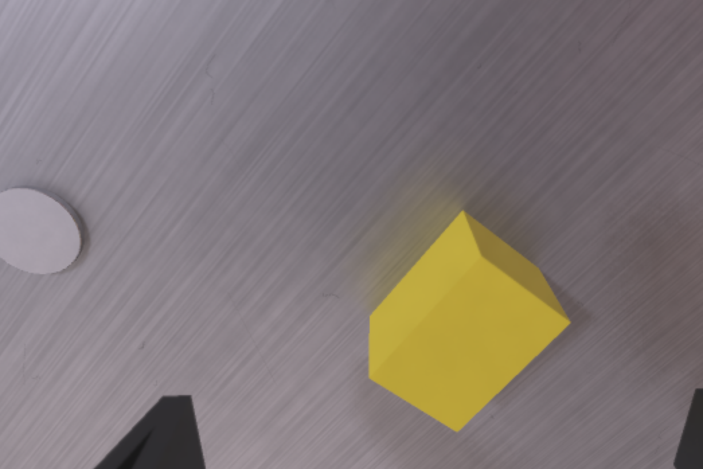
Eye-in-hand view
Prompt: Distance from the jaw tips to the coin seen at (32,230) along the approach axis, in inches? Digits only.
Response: 1.8

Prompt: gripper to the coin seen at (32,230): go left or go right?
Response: left

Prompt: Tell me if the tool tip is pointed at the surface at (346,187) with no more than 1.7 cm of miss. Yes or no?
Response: no

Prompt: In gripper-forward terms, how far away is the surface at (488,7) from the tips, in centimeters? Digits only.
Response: 5.1

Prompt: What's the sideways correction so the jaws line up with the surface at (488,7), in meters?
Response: right 0.012

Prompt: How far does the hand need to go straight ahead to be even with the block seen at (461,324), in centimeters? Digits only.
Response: 2.3

